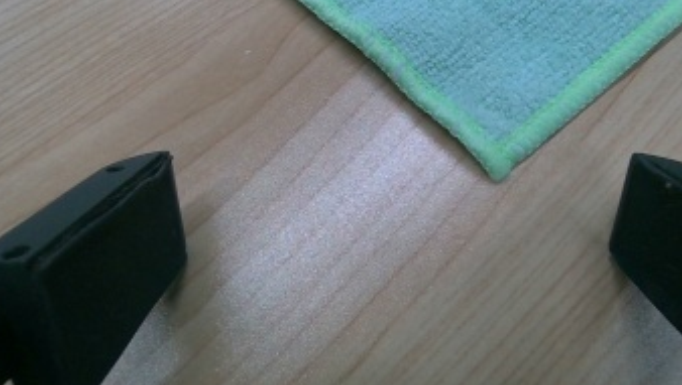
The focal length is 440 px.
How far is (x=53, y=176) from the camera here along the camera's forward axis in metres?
0.107

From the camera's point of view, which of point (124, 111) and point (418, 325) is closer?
point (418, 325)

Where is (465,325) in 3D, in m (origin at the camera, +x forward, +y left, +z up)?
(0.091, -0.026, -0.028)

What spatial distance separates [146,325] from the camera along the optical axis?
9.5 centimetres

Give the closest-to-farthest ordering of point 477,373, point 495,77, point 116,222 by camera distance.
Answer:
point 116,222 < point 477,373 < point 495,77

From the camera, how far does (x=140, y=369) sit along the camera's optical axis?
0.092 meters

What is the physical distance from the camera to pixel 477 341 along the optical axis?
90 mm

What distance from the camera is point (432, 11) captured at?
0.119 meters

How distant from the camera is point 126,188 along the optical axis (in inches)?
2.84

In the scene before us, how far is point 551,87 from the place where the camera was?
0.109 meters

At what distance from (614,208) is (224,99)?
0.098 m

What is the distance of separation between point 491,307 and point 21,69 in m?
0.132

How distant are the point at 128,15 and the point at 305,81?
2.17 inches

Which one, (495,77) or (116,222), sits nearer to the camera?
(116,222)

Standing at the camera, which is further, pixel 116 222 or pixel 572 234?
pixel 572 234

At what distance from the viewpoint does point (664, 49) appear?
0.112 meters

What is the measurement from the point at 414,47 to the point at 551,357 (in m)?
0.081

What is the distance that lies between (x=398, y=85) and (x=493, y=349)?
0.066 m

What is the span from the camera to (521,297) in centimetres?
9.2

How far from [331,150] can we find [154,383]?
62mm

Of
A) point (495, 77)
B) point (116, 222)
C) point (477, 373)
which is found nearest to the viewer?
point (116, 222)

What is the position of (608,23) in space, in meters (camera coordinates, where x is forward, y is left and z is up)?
(0.116, -0.075, 0.048)

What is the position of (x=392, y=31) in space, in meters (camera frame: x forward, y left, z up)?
(0.118, -0.014, 0.044)
